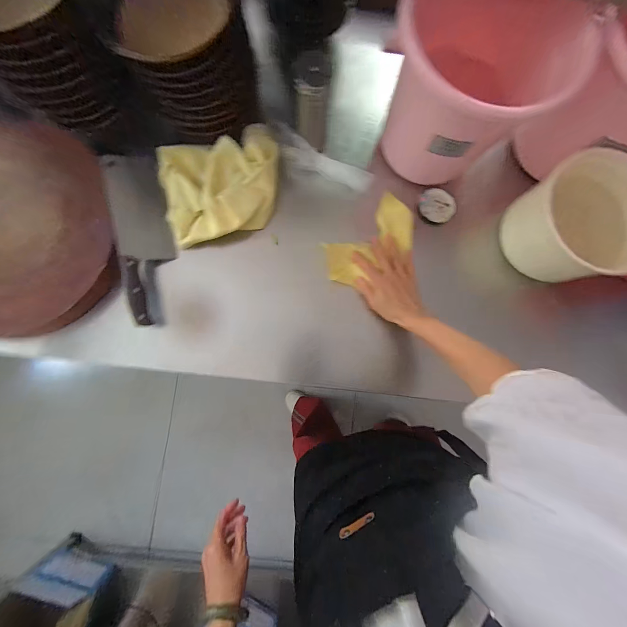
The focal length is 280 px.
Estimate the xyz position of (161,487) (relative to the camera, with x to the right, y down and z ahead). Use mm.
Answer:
(-707, 809, 1318)

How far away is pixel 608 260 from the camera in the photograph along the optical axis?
485mm

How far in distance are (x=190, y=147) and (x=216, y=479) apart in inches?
61.69

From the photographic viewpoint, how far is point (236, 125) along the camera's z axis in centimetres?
51.5

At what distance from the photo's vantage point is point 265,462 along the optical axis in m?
1.641

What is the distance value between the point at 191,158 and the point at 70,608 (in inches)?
54.22

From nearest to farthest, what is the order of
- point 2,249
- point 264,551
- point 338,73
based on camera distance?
1. point 2,249
2. point 338,73
3. point 264,551

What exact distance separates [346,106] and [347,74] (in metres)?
0.059

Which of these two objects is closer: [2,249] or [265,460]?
[2,249]

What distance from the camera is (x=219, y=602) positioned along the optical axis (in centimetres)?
38.4

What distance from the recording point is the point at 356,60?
0.614 m

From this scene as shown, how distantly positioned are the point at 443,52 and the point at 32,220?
80.9 cm

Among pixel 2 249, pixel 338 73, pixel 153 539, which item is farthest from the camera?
pixel 153 539

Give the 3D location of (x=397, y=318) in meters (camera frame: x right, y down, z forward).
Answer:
(0.141, 0.008, 0.475)

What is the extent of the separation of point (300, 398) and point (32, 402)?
49.48 inches

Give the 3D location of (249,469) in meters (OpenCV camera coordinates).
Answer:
(-0.361, 0.883, 1.605)

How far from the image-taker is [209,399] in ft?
4.941

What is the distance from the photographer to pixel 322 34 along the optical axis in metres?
0.591

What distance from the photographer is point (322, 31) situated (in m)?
0.587

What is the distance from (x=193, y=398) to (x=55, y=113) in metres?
1.238

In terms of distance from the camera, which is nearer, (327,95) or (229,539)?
(229,539)

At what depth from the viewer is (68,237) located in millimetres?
502
